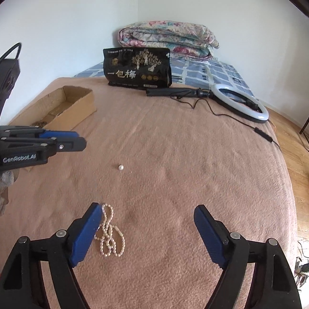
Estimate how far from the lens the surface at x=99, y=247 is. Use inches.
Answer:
6.5 inches
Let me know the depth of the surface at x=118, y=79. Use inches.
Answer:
18.0 inches
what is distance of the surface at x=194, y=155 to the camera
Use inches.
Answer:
11.1 inches
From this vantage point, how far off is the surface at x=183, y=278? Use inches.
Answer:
5.6 inches
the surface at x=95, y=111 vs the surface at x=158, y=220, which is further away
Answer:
the surface at x=95, y=111
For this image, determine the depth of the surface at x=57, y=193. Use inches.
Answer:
8.3 inches
